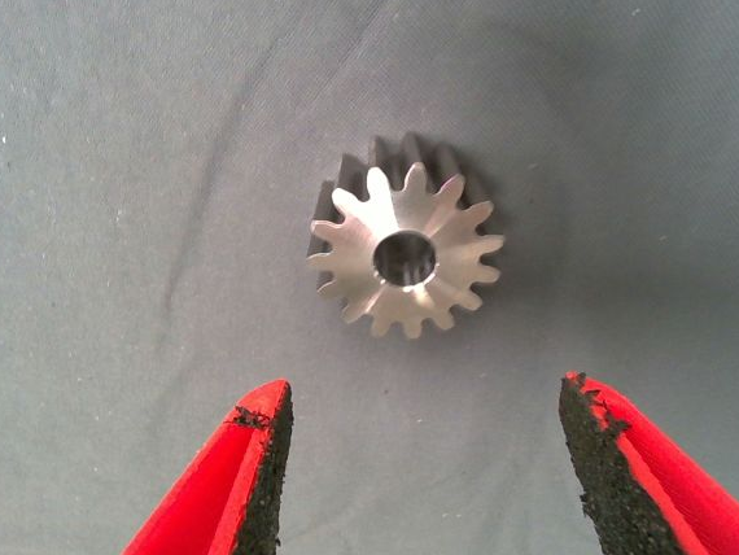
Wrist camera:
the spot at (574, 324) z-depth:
6.9 inches.
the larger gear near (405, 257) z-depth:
5.7 inches.
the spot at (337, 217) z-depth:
5.4 inches.
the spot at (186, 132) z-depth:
5.6 inches.
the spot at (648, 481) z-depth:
2.6 inches.
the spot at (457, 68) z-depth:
5.2 inches.
